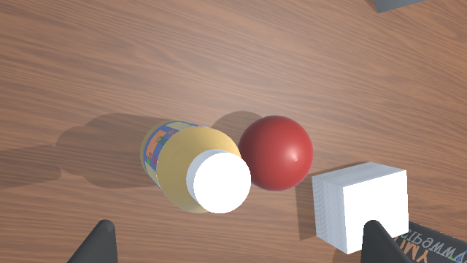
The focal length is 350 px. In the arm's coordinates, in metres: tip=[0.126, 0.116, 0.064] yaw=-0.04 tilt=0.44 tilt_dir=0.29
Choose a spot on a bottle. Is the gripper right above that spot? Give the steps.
Bottle: pixel (195, 166)
Where the gripper would land: (187, 194)
Error right in the picture ≈ 0.001 m
Error up in the picture ≈ 0.017 m
Picture right, in the arm's axes = (cos(yaw), sin(yaw)) = (cos(-0.04), sin(-0.04)) = (0.999, -0.040)
Picture up, in the arm's axes = (-sin(yaw), cos(yaw)) = (0.040, 0.999)
Move = error right × picture right + error up × picture up = 0.001 × (0.999, -0.040) + 0.017 × (0.040, 0.999) = (0.002, 0.017) m
Target = tip + move = (0.126, 0.116) + (0.002, 0.017) = (0.128, 0.133) m
Length of the move = √(0.002² + 0.017²) = 0.017 m
Lined up (within 0.02 m)? 0.017 < 0.02, so yes
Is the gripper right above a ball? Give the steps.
Ball: pixel (276, 153)
Where the gripper would land: (187, 194)
Error right in the picture ≈ 0.072 m
Error up in the picture ≈ 0.013 m
Picture right, in the arm's axes = (cos(yaw), sin(yaw)) = (cos(-0.04), sin(-0.04)) = (0.999, -0.040)
Picture up, in the arm's axes = (-sin(yaw), cos(yaw)) = (0.040, 0.999)
Move = error right × picture right + error up × picture up = 0.072 × (0.999, -0.040) + 0.013 × (0.040, 0.999) = (0.072, 0.010) m
Target = tip + move = (0.126, 0.116) + (0.072, 0.010) = (0.198, 0.126) m
Length of the move = √(0.072² + 0.010²) = 0.073 m
Lined up (within 0.02 m)? 0.073 ≥ 0.02, so no
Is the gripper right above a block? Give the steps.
Block: pixel (359, 203)
Where the gripper would land: (187, 194)
Error right in the picture ≈ 0.154 m
Error up in the picture ≈ -0.035 m
Picture right, in the arm's axes = (cos(yaw), sin(yaw)) = (cos(-0.04), sin(-0.04)) = (0.999, -0.040)
Picture up, in the arm's axes = (-sin(yaw), cos(yaw)) = (0.040, 0.999)
Move = error right × picture right + error up × picture up = 0.154 × (0.999, -0.040) + (-0.035) × (0.040, 0.999) = (0.152, -0.041) m
Target = tip + move = (0.126, 0.116) + (0.152, -0.041) = (0.278, 0.075) m
Length of the move = √(0.152² + (-0.041)²) = 0.157 m
Lined up (within 0.02 m)? 0.157 ≥ 0.02, so no
